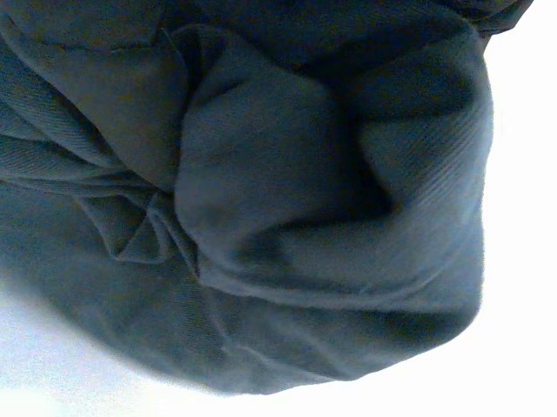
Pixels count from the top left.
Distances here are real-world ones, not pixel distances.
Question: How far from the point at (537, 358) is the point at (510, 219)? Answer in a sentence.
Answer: The Euclidean distance from the point at (510, 219) to the point at (537, 358) measures 0.20 metres.

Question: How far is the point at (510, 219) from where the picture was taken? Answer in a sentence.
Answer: The picture puts the point at (510, 219) at a depth of 0.51 metres.

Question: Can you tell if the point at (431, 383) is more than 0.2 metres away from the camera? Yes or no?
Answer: Yes

